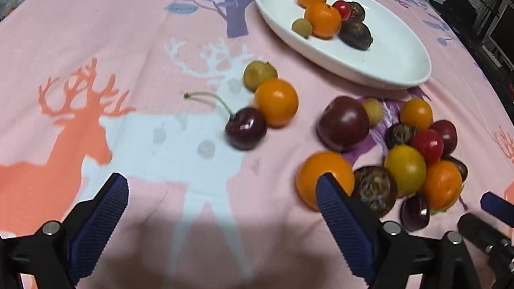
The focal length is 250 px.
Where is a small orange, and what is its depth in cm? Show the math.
Location: (275, 97)
Endpoints: (266, 80), (289, 121)
Apparent size = sqrt((289 - 266)^2 + (121 - 80)^2) = 47 px
Actual size ≈ 3.5 cm
Distance = focal length * actual size / apparent size = 250 * 3.5 / 47 = 18.6 cm
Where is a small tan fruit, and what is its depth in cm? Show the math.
Location: (260, 71)
Endpoints: (243, 82), (271, 64)
Apparent size = sqrt((271 - 243)^2 + (82 - 64)^2) = 33 px
Actual size ≈ 2.8 cm
Distance = focal length * actual size / apparent size = 250 * 2.8 / 33 = 21.2 cm
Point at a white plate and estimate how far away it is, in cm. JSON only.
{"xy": [396, 61], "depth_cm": 27.6}
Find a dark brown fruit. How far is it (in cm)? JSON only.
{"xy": [375, 187], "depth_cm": 14.2}
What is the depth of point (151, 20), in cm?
27.0
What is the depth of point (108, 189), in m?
0.095
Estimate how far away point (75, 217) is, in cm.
7.5
